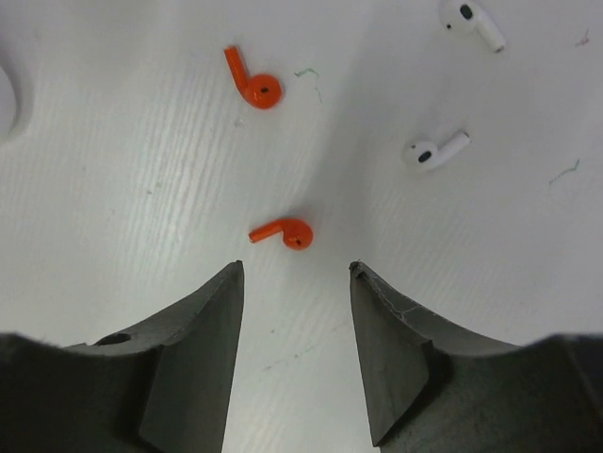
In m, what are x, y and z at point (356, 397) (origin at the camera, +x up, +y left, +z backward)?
(-0.102, -0.033, -0.220)

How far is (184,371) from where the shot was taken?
71mm

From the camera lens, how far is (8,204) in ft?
0.622

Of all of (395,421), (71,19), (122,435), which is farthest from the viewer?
(71,19)

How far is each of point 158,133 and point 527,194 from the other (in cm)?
18.5

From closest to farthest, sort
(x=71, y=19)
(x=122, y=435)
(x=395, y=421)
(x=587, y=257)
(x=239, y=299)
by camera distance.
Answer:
(x=122, y=435)
(x=395, y=421)
(x=239, y=299)
(x=71, y=19)
(x=587, y=257)

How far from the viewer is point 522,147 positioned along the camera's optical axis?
0.176 m

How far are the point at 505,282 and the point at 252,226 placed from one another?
0.139 metres

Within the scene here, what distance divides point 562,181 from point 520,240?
3.5 cm

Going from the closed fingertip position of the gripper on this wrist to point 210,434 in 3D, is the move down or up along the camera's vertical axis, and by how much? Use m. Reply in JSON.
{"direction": "down", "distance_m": 0.036}

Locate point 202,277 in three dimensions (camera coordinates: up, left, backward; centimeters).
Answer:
(-2.7, 5.4, -19.9)

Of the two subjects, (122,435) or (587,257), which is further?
(587,257)

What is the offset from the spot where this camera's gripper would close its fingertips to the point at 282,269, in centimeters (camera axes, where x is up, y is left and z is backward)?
(-0.5, 0.8, -4.7)

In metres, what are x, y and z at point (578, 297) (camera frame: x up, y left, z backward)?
(-0.038, -0.151, -0.198)

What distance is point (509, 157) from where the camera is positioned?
0.583 feet

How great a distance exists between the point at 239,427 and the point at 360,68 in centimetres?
21.7

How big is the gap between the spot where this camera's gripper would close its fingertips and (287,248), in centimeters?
4.5

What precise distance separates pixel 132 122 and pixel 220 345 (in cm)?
12.7

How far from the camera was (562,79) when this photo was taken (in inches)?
6.59

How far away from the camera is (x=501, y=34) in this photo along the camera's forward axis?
0.533 feet

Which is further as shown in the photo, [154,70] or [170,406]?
[154,70]

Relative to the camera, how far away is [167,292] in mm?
202

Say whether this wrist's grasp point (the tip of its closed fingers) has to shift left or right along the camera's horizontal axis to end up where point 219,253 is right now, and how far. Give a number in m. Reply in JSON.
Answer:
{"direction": "left", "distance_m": 0.042}

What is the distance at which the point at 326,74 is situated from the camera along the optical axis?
16.9 centimetres

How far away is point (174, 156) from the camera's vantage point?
0.181 meters

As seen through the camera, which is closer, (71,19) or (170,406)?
(170,406)
